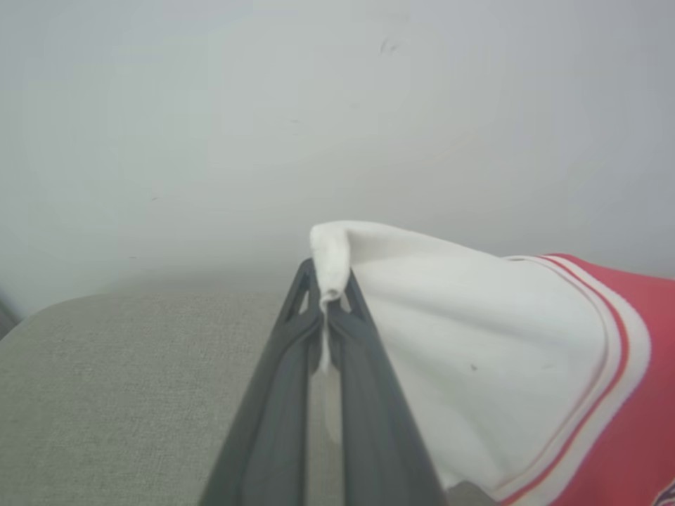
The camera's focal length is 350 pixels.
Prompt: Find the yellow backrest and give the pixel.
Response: yellow backrest not found

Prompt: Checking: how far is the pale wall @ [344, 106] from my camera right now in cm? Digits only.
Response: 42.7

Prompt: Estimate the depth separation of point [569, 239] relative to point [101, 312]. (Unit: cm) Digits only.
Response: 17.4

